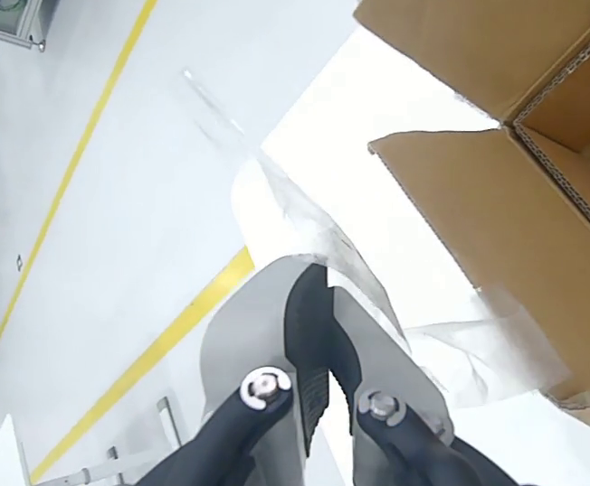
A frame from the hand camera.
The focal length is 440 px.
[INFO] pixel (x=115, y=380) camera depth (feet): 7
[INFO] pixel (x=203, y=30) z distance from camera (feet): 6
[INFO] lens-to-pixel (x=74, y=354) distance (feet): 9
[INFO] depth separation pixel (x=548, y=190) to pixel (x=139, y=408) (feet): 6
